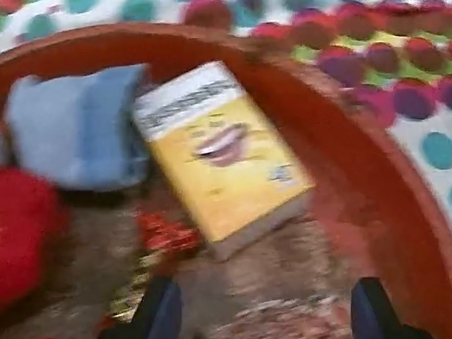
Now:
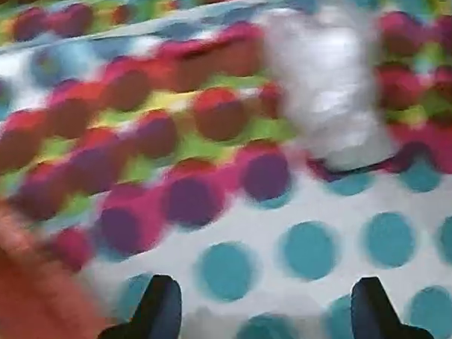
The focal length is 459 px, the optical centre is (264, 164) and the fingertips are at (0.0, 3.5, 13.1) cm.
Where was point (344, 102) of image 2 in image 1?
out of view
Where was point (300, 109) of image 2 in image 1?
out of view
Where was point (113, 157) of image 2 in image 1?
[354, 66]
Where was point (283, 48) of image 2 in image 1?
out of view
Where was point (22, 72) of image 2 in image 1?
out of view
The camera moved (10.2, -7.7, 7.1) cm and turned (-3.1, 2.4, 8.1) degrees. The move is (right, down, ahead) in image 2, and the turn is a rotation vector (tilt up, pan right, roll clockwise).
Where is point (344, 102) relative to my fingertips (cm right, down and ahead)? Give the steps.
Match in image 1: out of view, so can't triangulate
Depth ≈ 17.5 cm
Right of the camera = (x − centre x) × depth ÷ focal length = (344 − 264) × 17.5 ÷ 459 = 3.1 cm
Down from the camera = (y − centre y) × depth ÷ focal length = (102 − 164) × 17.5 ÷ 459 = -2.4 cm
From the fingertips = (right, down, depth) − fingertips = (3.1, -2.4, 17.5) − (0.0, 3.5, 13.1) = (3.1, -5.9, 4.4) cm
Between the fingers? no
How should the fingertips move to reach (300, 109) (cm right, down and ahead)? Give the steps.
Match in image 1: out of view, so can't triangulate
Depth ≈ 18.2 cm
Right of the camera = (x − centre x) × depth ÷ focal length = (300 − 264) × 18.2 ÷ 459 = 1.4 cm
Down from the camera = (y − centre y) × depth ÷ focal length = (109 − 164) × 18.2 ÷ 459 = -2.2 cm
From the fingertips = (right, down, depth) − fingertips = (1.4, -2.2, 18.2) − (0.0, 3.5, 13.1) = (1.4, -5.7, 5.1) cm
Between the fingers? no
